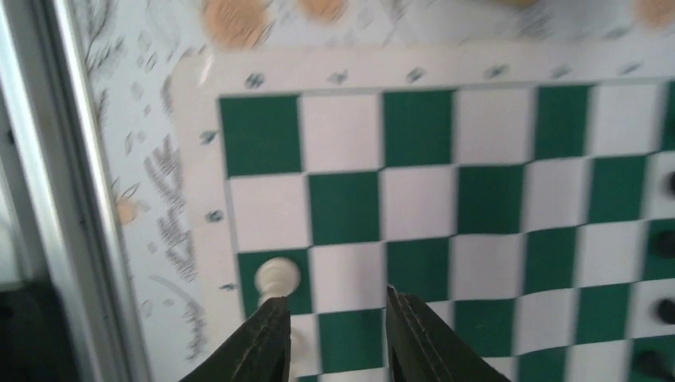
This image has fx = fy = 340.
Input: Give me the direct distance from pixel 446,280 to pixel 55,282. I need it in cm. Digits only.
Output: 19.3
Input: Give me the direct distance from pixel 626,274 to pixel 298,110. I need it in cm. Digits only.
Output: 20.4
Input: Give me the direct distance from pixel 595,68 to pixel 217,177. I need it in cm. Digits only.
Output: 19.1
